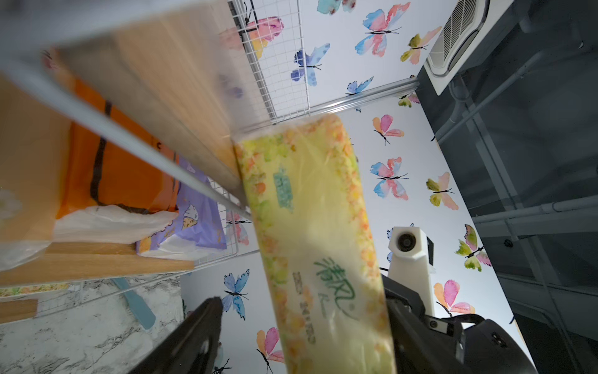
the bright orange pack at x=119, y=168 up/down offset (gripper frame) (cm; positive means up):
3.4
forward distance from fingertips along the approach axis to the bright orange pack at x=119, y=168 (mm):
77
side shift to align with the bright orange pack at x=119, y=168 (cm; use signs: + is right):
-12.9
